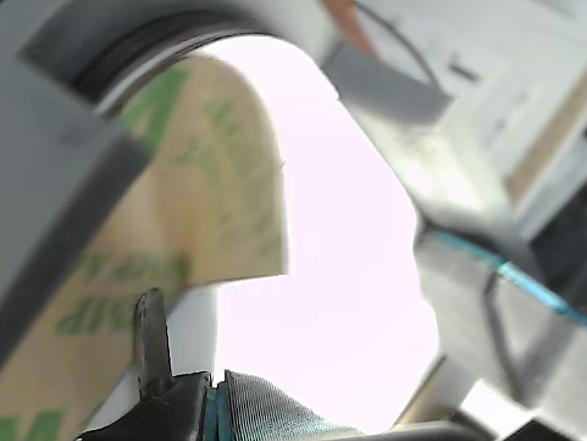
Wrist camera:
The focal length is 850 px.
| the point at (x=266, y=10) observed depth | 10.8 cm |
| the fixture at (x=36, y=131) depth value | 7.7 cm |
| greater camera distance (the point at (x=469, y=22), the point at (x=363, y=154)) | the point at (x=469, y=22) |
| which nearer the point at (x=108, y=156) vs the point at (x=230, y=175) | the point at (x=108, y=156) |
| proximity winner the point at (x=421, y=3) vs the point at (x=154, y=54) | the point at (x=154, y=54) |
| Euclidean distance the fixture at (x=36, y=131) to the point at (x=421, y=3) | 175.1 cm |
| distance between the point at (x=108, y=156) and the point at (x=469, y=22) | 173.4 cm |
